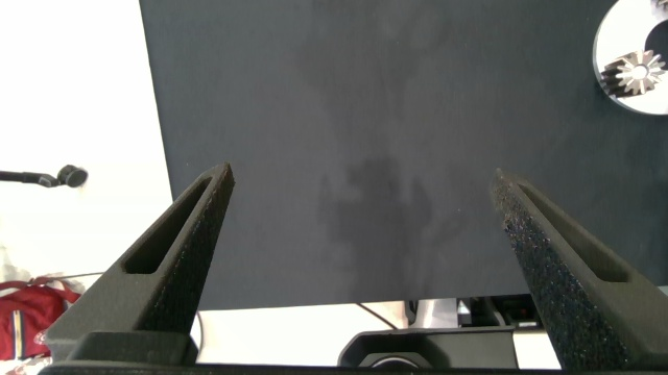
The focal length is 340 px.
[INFO] lens-to-spot at pixel (368, 224) distance: 41.3 centimetres
[INFO] the spot at pixel (565, 74) camera range: 36.8 centimetres
[INFO] range the spot at pixel (583, 282) to the spot at pixel (142, 350): 9.5 centimetres
[INFO] the spot at pixel (427, 38) camera distance: 38.1 centimetres
[INFO] farther-by the spot at pixel (307, 66) vs the spot at pixel (635, 309): 32.9 centimetres
